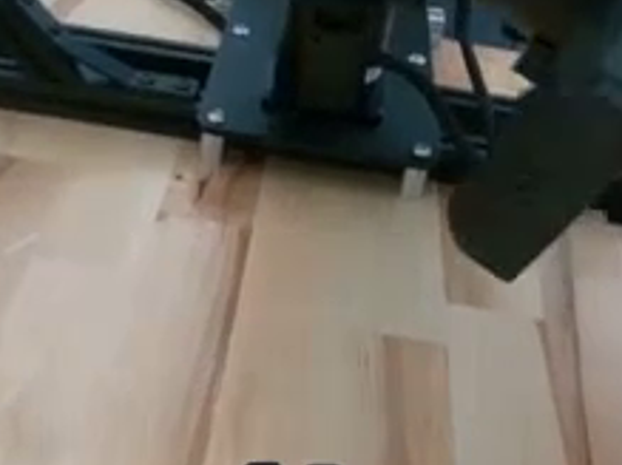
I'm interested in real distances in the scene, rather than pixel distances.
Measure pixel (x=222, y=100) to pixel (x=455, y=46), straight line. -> 0.178 meters.
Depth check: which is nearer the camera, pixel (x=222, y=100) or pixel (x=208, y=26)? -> Pixel (x=222, y=100).
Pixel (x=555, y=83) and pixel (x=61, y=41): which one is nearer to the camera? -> Pixel (x=555, y=83).
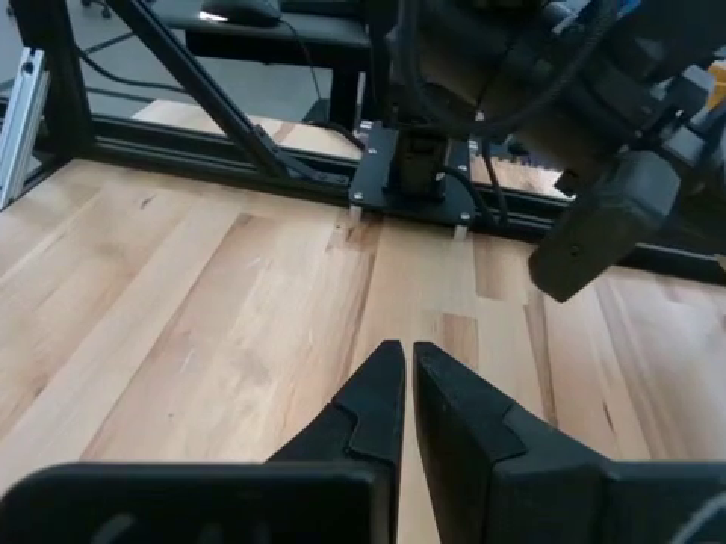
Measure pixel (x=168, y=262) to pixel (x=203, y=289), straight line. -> 0.047 meters.
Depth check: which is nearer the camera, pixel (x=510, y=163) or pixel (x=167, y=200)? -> Pixel (x=167, y=200).
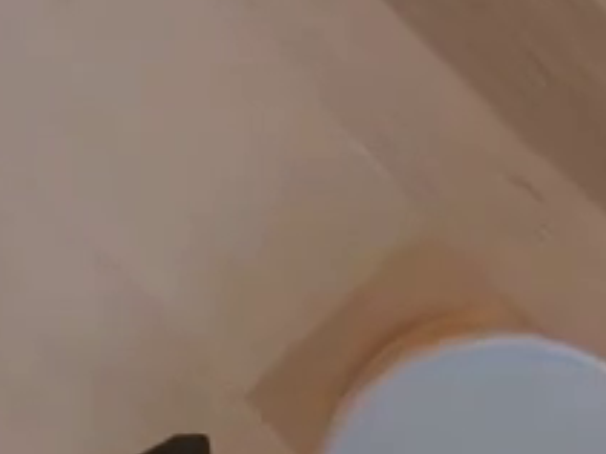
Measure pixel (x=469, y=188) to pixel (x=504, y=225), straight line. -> 0.009 meters.
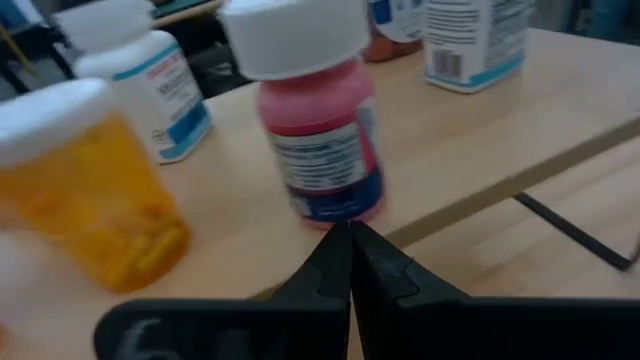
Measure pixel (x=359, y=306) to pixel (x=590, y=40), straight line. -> 0.217 meters.
